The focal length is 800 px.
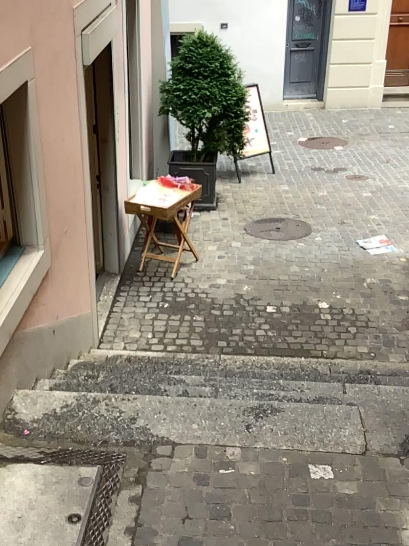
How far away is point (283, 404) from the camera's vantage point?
3998mm

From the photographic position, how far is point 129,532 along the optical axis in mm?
3160

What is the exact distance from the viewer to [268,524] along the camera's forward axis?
3.20 metres

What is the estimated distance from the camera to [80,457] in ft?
11.7

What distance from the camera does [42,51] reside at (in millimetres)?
4291

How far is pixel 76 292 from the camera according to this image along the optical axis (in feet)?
15.7

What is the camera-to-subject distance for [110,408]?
395 centimetres

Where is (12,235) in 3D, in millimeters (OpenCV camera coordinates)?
(-972, -190, 4040)

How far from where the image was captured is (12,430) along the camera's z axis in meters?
3.75

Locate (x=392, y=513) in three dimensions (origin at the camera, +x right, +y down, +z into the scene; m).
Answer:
(0.76, 0.97, 3.26)

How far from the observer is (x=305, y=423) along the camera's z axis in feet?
12.6

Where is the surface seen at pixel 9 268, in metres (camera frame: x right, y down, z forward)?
(-0.96, -0.02, 3.93)
